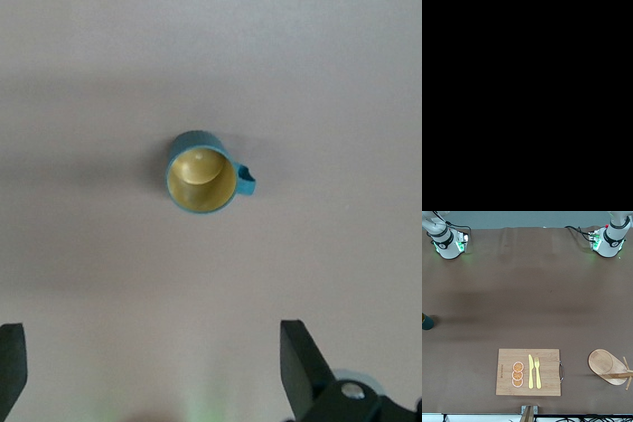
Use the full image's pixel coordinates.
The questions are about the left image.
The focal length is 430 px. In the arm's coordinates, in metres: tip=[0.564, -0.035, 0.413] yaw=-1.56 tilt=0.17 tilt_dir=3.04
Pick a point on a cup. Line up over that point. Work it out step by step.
Cup: pixel (202, 173)
Spot straight below the gripper: (175, 129)
Error right in the image ≈ 0.033 m
Error up in the image ≈ -0.059 m
Image right, in the arm's axes = (cos(yaw), sin(yaw)) = (cos(-1.56), sin(-1.56)) = (0.011, -1.000)
Image up, in the arm's axes = (-sin(yaw), cos(yaw)) = (1.000, 0.011)
Move = error right × image right + error up × image up = 0.033 × (0.011, -1.000) + (-0.059) × (1.000, 0.011) = (-0.059, -0.034) m
New position = tip + move = (0.564, -0.035) + (-0.059, -0.034) = (0.505, -0.069) m
Length of the move = √((-0.059)² + (-0.034)²) = 0.068 m
Lined up before the move (within 0.02 m)? 0.068 ≥ 0.02, so no
